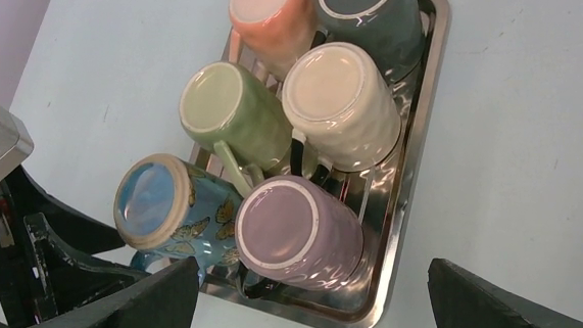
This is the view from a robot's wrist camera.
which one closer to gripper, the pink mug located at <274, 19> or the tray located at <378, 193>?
tray
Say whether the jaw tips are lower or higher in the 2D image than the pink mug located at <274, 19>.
lower
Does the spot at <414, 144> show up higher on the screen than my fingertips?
yes
